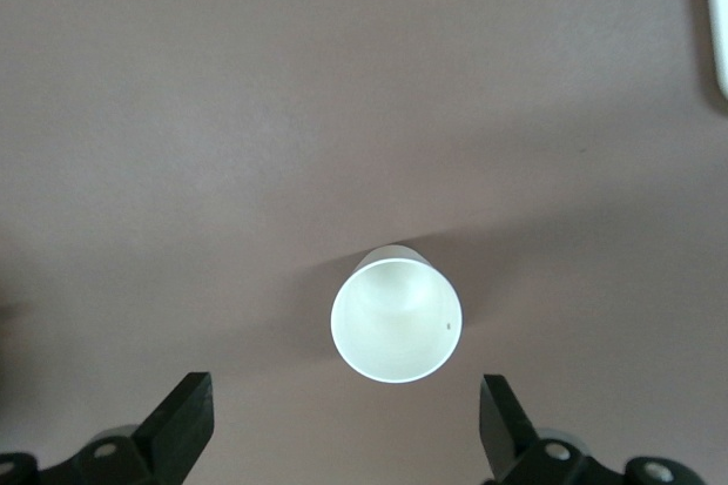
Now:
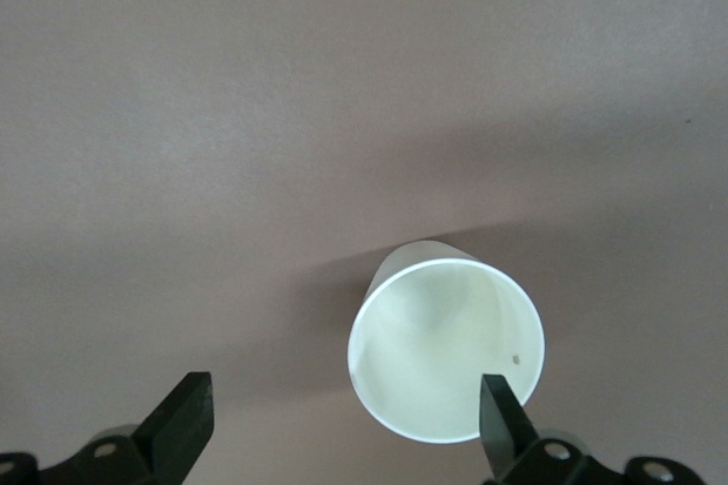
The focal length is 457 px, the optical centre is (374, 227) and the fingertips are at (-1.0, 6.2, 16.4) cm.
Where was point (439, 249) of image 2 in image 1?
[398, 250]
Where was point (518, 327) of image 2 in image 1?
[449, 304]
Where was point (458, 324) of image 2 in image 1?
[415, 306]
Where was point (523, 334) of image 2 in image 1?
[451, 308]
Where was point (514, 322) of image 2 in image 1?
[447, 301]
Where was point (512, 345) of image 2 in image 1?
[447, 318]
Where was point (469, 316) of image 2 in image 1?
[422, 300]
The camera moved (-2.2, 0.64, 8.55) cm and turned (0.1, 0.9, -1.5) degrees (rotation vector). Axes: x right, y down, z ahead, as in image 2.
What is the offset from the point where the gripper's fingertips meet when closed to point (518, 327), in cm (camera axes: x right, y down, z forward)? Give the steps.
In image 1: (449, 304)
Lens distortion: small
Corrected for the turn = (449, 304) rotated by (-0.1, -0.9, 1.5) degrees = (440, 306)
Shift in x = 440 − 518 = -78 px
Pixels from centre = 440 − 374 = 66 px
Depth = (focal length × move right − pixels from centre × move ahead) ÷ shift = (457 × (-2.2) − 66 × 8.55) ÷ (-78) = (-1005.4 − 564.3) ÷ (-78) = -1569.7 ÷ (-78) = 20.1 cm
Right of the camera = (x − centre x) × depth ÷ focal length = (518 − 374) × 20.1 ÷ 457 = 6.3 cm
Down from the camera = (y − centre y) × depth ÷ focal length = (327 − 227) × 20.1 ÷ 457 = 4.4 cm
Offset = (right, down, depth) − fingertips = (6.3, 4.4, 20.1) − (-1.0, 6.2, 16.4) = (7.3, -1.8, 3.7) cm
Between the fingers? no
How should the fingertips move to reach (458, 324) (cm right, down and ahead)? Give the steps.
In image 1: (415, 306)
Lens distortion: small
Corrected for the turn = (415, 306) rotated by (-0.1, -0.9, 1.5) degrees = (406, 308)
Shift in x = 406 − 458 = -52 px
Pixels from centre = 406 − 374 = 32 px
Depth = (focal length × move right − pixels from centre × move ahead) ÷ shift = (457 × (-2.2) − 32 × 8.55) ÷ (-52) = (-1005.4 − 273.6) ÷ (-52) = -1279 ÷ (-52) = 24.6 cm
Right of the camera = (x − centre x) × depth ÷ focal length = (458 − 374) × 24.6 ÷ 457 = 4.5 cm
Down from the camera = (y − centre y) × depth ÷ focal length = (324 − 227) × 24.6 ÷ 457 = 5.2 cm
Offset = (right, down, depth) − fingertips = (4.5, 5.2, 24.6) − (-1.0, 6.2, 16.4) = (5.5, -1.0, 8.2) cm
Between the fingers? no
